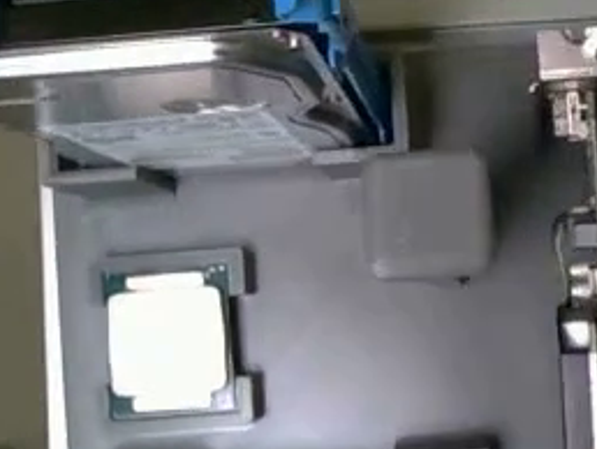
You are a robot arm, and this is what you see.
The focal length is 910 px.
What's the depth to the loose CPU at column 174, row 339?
about 342 mm
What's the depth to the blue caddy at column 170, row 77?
about 223 mm
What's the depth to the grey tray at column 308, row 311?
about 346 mm
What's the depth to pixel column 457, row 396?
about 332 mm
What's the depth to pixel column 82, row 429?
about 359 mm
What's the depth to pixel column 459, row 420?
about 331 mm
